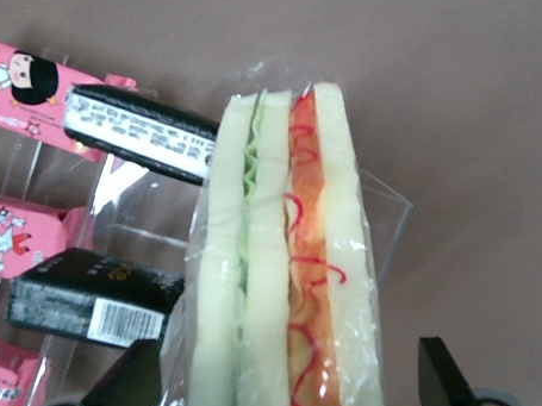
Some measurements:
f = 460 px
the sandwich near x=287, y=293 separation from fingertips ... 3 centimeters.
